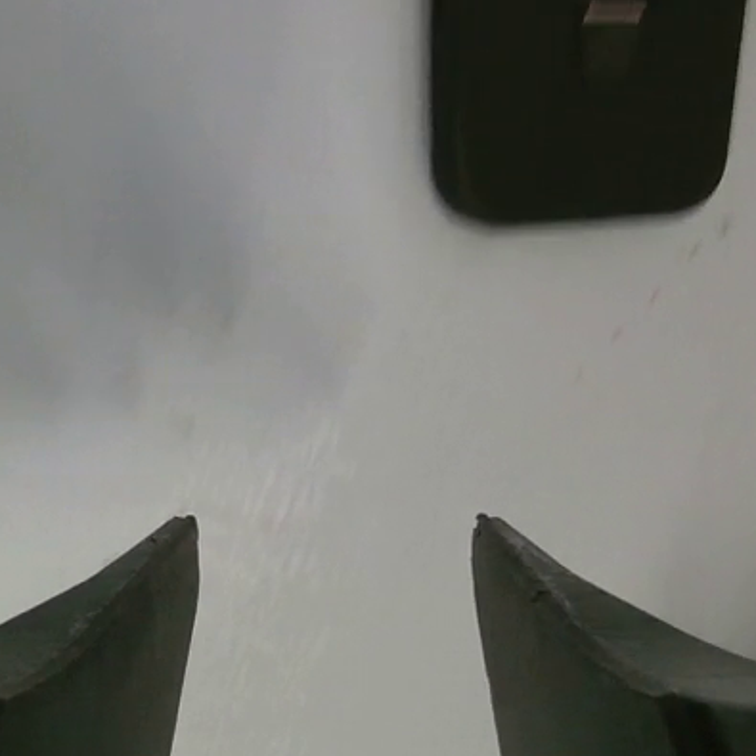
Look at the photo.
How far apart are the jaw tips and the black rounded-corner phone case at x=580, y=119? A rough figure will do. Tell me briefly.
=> Around 0.11 m, I'd say.
